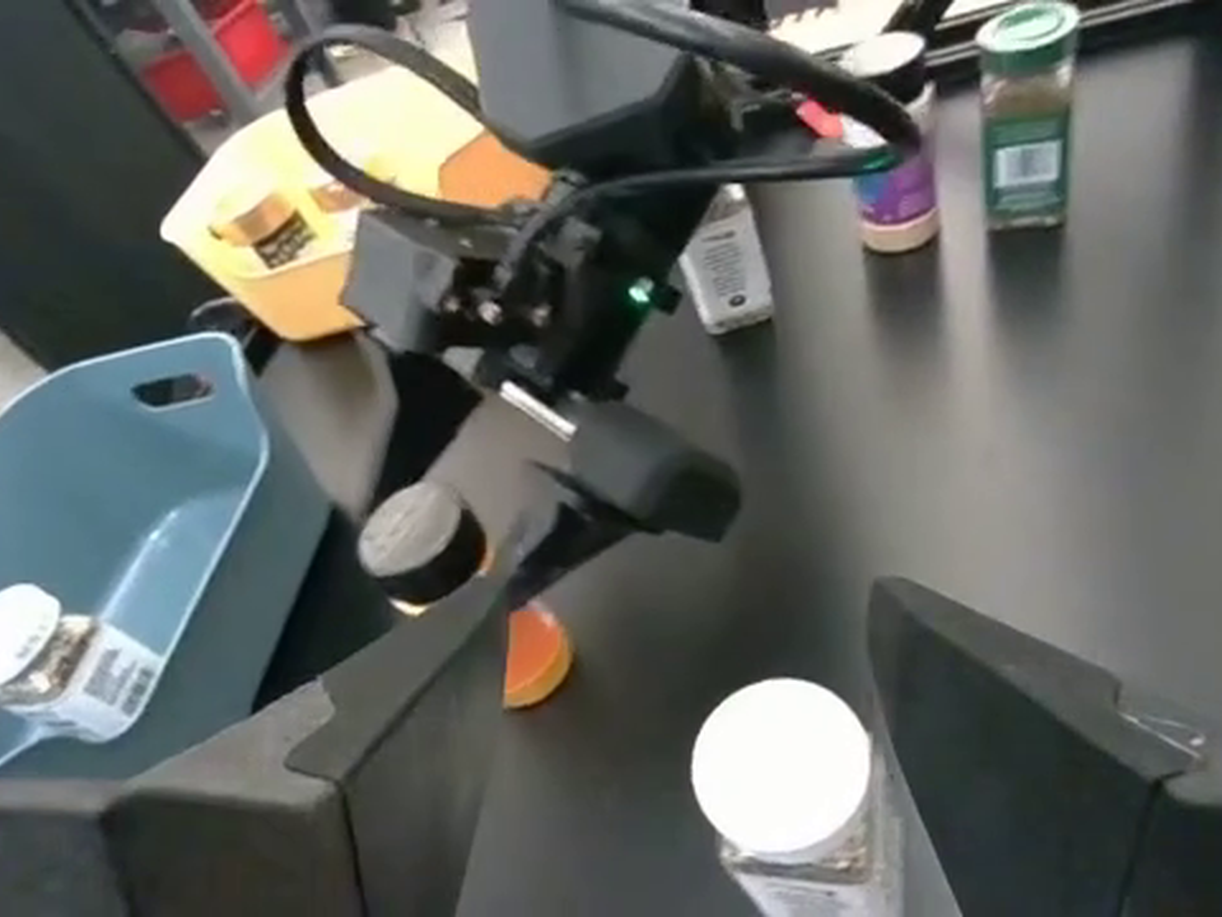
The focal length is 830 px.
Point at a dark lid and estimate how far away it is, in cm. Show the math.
Position in the image: (423, 533)
Endpoints: (374, 575), (470, 512)
Size in pixels = √((470 − 374)² + (575 − 512)²) = 115 px
Actual size ≈ 4.2 cm
Depth = focal length × actual size ÷ size in pixels = 830 × 4.2 ÷ 115 = 30.3 cm
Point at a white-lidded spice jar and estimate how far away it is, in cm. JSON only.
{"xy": [62, 671], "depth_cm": 37.1}
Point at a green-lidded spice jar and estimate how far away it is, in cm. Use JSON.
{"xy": [1029, 36], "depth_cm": 39.8}
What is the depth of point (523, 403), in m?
0.309
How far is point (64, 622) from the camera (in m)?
0.379
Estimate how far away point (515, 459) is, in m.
0.487
